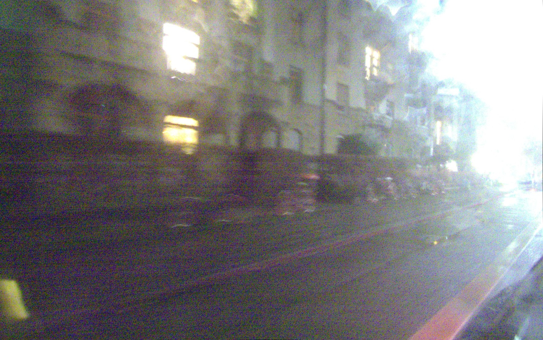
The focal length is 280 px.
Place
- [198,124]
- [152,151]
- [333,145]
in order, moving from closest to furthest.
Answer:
[152,151], [198,124], [333,145]

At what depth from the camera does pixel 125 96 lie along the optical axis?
10562 millimetres

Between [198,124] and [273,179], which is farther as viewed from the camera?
[198,124]

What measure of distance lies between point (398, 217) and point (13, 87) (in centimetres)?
1258

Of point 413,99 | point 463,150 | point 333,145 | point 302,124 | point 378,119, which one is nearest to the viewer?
point 302,124

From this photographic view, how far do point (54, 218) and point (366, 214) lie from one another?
792cm

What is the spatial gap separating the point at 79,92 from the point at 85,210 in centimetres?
538

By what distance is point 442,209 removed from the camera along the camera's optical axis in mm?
10207

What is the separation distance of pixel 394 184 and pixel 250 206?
8.30 meters

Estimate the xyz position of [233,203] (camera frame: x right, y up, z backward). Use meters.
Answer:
(-0.91, -0.92, -7.37)

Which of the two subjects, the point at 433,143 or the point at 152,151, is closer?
the point at 152,151

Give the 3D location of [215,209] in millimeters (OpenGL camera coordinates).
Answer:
(-1240, -969, -6640)

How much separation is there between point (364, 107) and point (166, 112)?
15453 millimetres

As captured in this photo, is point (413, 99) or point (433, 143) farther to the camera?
point (433, 143)

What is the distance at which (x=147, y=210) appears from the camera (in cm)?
625

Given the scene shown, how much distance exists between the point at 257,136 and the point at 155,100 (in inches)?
233

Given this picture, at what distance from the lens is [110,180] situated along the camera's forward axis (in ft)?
17.9

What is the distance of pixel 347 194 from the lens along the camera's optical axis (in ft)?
37.1

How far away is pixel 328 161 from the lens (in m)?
12.1

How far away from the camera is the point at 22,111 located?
9063mm

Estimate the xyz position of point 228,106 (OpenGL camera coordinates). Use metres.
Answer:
(-1.65, 2.40, -11.75)

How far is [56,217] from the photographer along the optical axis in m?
5.04

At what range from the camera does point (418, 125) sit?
85.4ft
